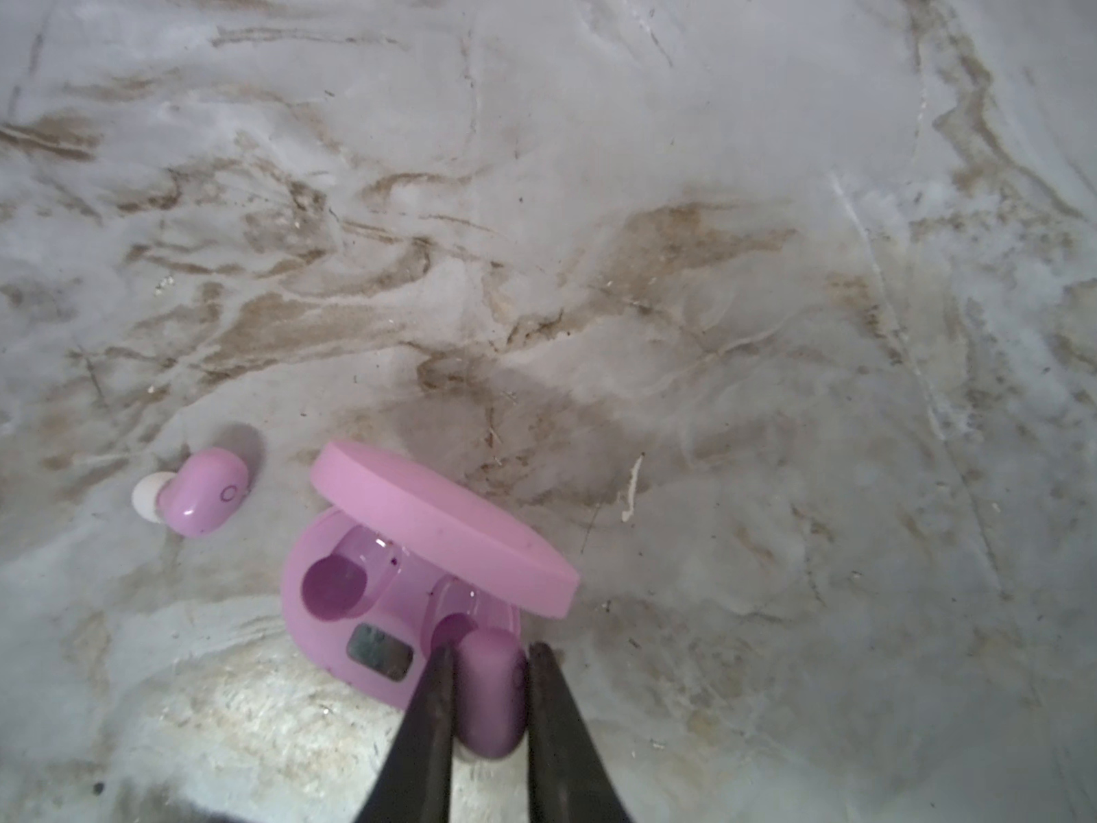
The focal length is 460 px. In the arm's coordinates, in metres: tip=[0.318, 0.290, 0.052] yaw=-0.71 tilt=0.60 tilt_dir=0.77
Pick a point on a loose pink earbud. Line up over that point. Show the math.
Loose pink earbud: at (201, 491)
Where the gripper would land: (485, 670)
Gap right in the picture ≈ -0.068 m
Gap up in the picture ≈ 0.034 m
Picture right, in the arm's axes = (cos(yaw), sin(yaw)) = (cos(-0.71), sin(-0.71)) = (0.758, -0.652)
Picture up, in the arm's axes = (-sin(yaw), cos(yaw)) = (0.652, 0.758)
Move = gap right * picture right + gap up * picture up = -0.068 * (0.758, -0.652) + 0.034 * (0.652, 0.758) = (-0.029, 0.070) m
Target = tip + move = (0.318, 0.290) + (-0.029, 0.070) = (0.289, 0.360) m
Length of the move = sqrt((-0.029)^2 + 0.070^2) = 0.076 m
Already lined up (within 0.02 m)? 0.076 >= 0.02, so no
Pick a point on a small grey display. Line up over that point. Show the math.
Small grey display: at (379, 652)
Where the gripper would land: (485, 670)
Gap right in the picture ≈ -0.024 m
Gap up in the picture ≈ -0.002 m
Picture right, in the arm's axes = (cos(yaw), sin(yaw)) = (cos(-0.71), sin(-0.71)) = (0.758, -0.652)
Picture up, in the arm's axes = (-sin(yaw), cos(yaw)) = (0.652, 0.758)
Move = gap right * picture right + gap up * picture up = -0.024 * (0.758, -0.652) + (-0.002) * (0.652, 0.758) = (-0.019, 0.014) m
Target = tip + move = (0.318, 0.290) + (-0.019, 0.014) = (0.299, 0.304) m
Length of the move = sqrt((-0.019)^2 + 0.014^2) = 0.024 m
Already lined up (within 0.02 m)? 0.024 >= 0.02, so no
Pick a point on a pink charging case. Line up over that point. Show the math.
Pink charging case: at (334, 642)
Where the gripper would land: (485, 670)
Gap right in the picture ≈ -0.034 m
Gap up in the picture ≈ 0.001 m
Picture right, in the arm's axes = (cos(yaw), sin(yaw)) = (cos(-0.71), sin(-0.71)) = (0.758, -0.652)
Picture up, in the arm's axes = (-sin(yaw), cos(yaw)) = (0.652, 0.758)
Move = gap right * picture right + gap up * picture up = -0.034 * (0.758, -0.652) + 0.001 * (0.652, 0.758) = (-0.025, 0.023) m
Target = tip + move = (0.318, 0.290) + (-0.025, 0.023) = (0.293, 0.313) m
Length of the move = sqrt((-0.025)^2 + 0.023^2) = 0.034 m
Already lined up (within 0.02 m)? 0.034 >= 0.02, so no
